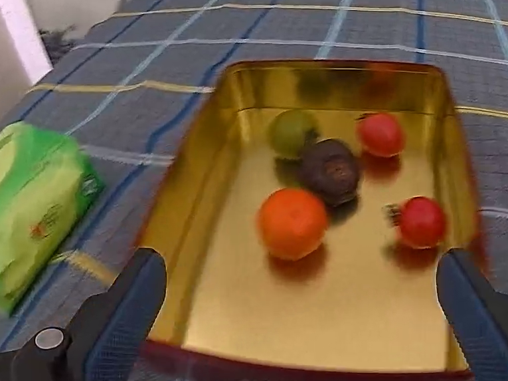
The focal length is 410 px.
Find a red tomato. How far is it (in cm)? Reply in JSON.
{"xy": [379, 135], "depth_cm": 28.7}
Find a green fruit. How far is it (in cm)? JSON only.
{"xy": [293, 129], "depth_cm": 28.6}
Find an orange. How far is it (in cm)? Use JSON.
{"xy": [291, 223], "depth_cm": 22.3}
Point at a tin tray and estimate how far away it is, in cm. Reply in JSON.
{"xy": [238, 318], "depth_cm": 21.3}
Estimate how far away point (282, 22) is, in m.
0.506
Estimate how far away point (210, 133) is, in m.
0.292
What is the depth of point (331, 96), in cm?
34.0
